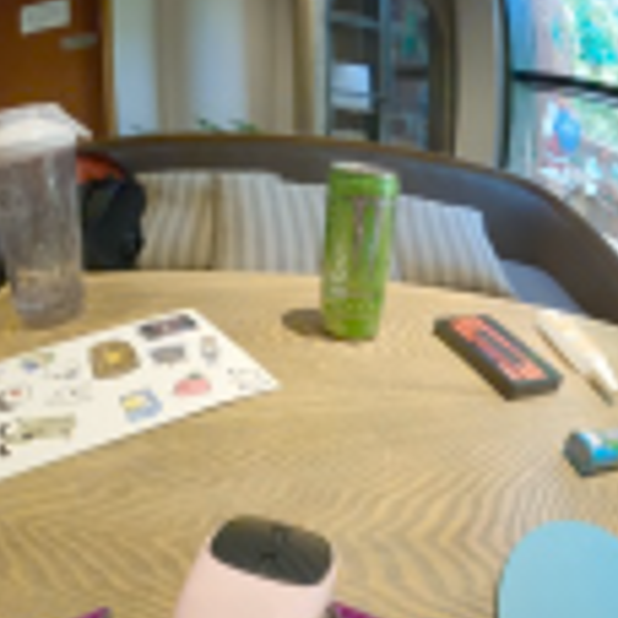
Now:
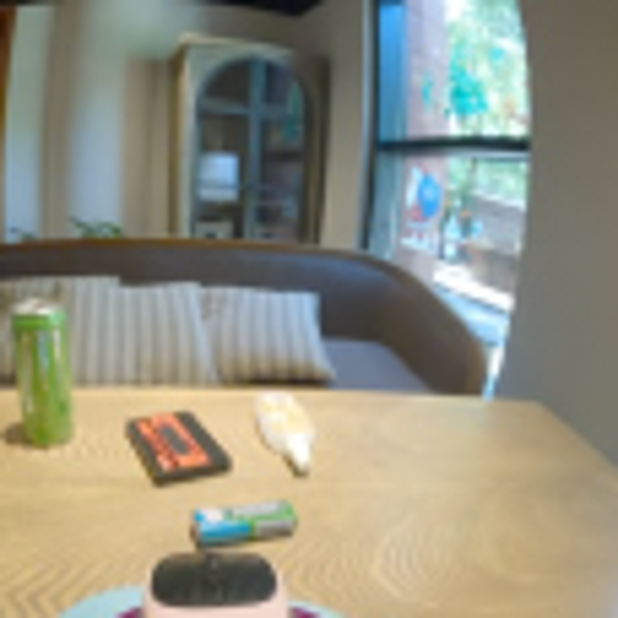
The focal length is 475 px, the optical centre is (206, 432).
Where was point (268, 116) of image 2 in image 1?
[395, 32]
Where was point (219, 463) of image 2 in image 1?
[552, 379]
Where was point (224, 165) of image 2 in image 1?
[356, 75]
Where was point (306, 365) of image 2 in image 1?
[490, 282]
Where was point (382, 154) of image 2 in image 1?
[517, 83]
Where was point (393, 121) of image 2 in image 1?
[524, 54]
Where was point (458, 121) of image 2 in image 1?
[590, 66]
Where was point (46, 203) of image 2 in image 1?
[164, 104]
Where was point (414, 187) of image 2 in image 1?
[551, 120]
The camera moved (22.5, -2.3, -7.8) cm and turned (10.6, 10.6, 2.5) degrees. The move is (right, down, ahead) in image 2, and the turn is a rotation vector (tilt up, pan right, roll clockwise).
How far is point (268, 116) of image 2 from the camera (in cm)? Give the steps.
Match in image 1: (395, 32)
Lens distortion: too large to triangulate
Depth by eye ≈ 224.1 cm
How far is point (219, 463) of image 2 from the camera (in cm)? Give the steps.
Match in image 1: (552, 379)
Lens distortion: too large to triangulate
Depth by eye ≈ 46.3 cm
